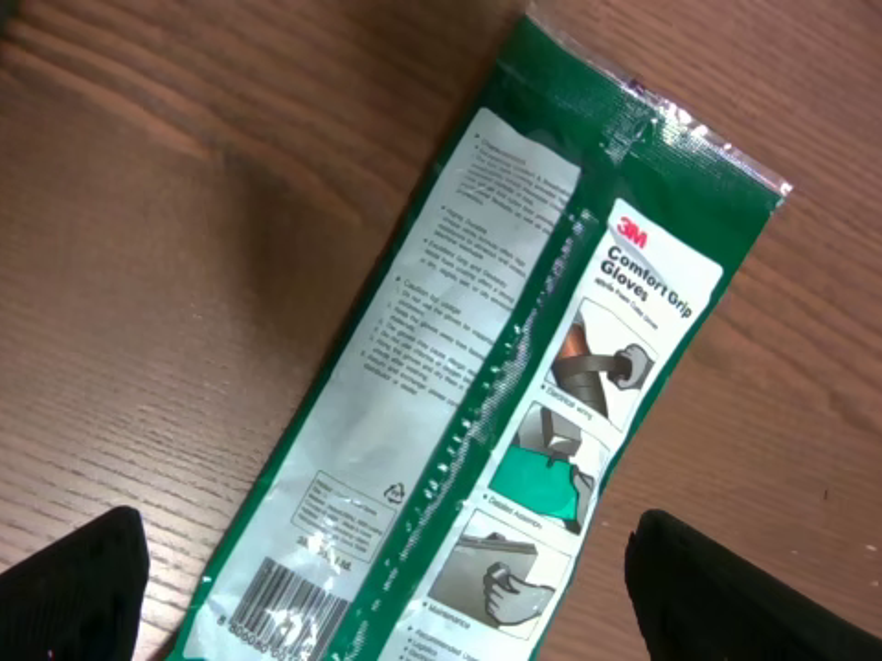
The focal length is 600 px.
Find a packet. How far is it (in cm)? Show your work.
Position in the image: (588, 212)
Edges: (341, 333), (605, 479)
Size in the image = sqrt((605 - 341)**2 + (479 - 333)**2) = 302 px
Physical size ~ 12.3 cm
Depth = focal length * physical size / size in the image = 600 * 12.3 / 302 = 24.4 cm
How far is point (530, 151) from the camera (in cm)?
24.3
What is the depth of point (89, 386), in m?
0.222
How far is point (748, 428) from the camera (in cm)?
27.7
